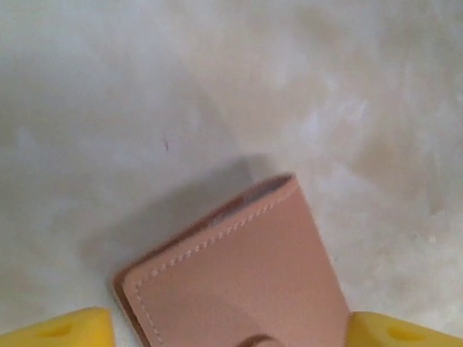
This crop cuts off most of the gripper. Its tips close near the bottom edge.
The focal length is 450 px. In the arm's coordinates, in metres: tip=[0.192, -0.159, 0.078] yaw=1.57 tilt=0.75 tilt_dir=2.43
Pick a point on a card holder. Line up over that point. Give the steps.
Card holder: at (234, 307)
Going straight down, the gripper lands at: (144, 294)
Offset right in the picture ≈ 0.030 m
Offset up in the picture ≈ -0.006 m
Picture right, in the arm's axes = (cos(yaw), sin(yaw)) = (cos(1.57), sin(1.57)) = (0.001, 1.000)
Picture up, in the arm's axes = (-sin(yaw), cos(yaw)) = (-1.000, 0.001)
Move = offset right · picture right + offset up · picture up = 0.030 · (0.001, 1.000) + (-0.006) · (-1.000, 0.001) = (0.006, 0.030) m
Target = tip + move = (0.192, -0.159) + (0.006, 0.030) = (0.198, -0.129) m
Length of the move = √(0.006² + 0.030²) = 0.031 m
Already lined up (within 0.02 m)? 0.031 ≥ 0.02, so no
